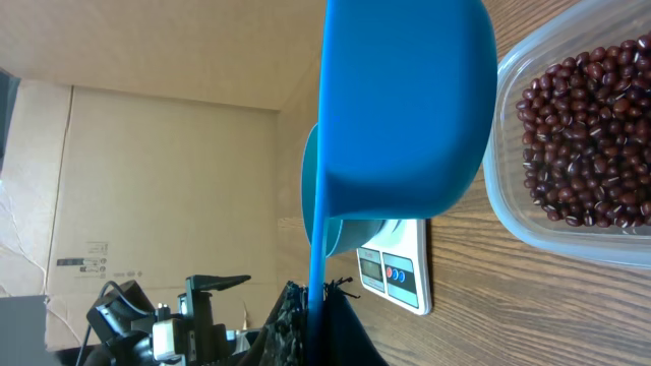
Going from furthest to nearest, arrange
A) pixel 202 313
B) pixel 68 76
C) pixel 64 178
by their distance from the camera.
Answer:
pixel 64 178 → pixel 68 76 → pixel 202 313

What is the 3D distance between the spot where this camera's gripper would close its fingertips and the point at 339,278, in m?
0.539

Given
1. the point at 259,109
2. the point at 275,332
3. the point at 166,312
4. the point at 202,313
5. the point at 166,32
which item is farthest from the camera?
the point at 259,109

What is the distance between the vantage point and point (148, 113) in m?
1.073

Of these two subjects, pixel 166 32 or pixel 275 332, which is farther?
pixel 166 32

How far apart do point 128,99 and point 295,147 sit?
572 mm

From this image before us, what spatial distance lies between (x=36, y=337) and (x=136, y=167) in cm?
56.7

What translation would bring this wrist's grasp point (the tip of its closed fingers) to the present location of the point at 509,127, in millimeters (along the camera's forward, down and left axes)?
(103, -67, -113)

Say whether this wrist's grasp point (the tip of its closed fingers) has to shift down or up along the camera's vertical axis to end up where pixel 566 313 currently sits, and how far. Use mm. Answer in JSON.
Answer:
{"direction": "down", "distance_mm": 56}

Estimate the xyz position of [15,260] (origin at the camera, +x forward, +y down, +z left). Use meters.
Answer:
(0.922, 0.224, 0.865)

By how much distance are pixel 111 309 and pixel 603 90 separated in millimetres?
564

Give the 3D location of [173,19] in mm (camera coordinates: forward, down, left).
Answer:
(656, -324, 299)

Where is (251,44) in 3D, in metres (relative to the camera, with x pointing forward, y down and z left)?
(0.760, -0.317, 0.164)

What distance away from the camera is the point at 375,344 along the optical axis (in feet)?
1.557

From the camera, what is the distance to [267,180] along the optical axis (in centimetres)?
122.2

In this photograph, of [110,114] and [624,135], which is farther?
[110,114]

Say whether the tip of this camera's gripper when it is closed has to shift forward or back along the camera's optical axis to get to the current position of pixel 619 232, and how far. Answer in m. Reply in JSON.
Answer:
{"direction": "forward", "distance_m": 0.066}

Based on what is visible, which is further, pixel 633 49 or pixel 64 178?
pixel 64 178

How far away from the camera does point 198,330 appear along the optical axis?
44.8 cm

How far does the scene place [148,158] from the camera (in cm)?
106.8

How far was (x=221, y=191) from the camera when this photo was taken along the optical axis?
1153 mm

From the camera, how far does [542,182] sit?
0.188 meters

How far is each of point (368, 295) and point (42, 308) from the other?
1045 millimetres

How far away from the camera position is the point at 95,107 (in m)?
1.015

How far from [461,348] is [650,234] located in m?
0.214

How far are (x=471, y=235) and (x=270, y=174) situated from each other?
984 millimetres

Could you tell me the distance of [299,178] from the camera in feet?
3.023
